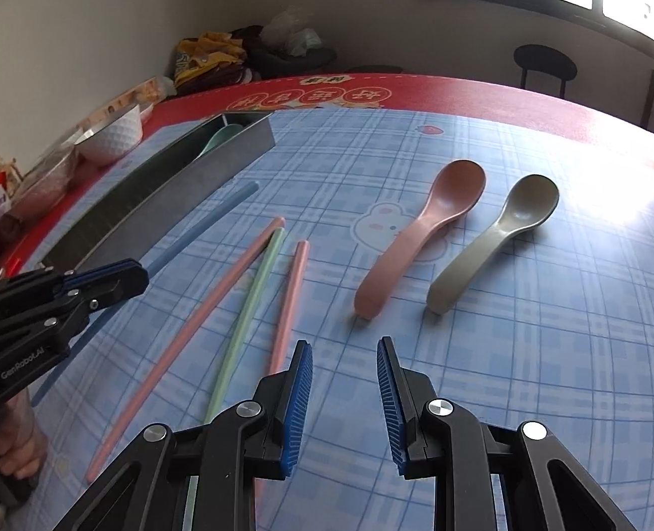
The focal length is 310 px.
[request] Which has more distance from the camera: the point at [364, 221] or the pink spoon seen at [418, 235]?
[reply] the point at [364, 221]
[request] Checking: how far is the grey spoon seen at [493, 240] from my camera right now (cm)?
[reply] ~15.9 centimeters
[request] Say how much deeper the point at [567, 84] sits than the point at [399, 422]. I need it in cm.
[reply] ~69.6 centimeters
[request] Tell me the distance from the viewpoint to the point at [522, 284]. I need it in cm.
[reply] ~15.8 centimeters
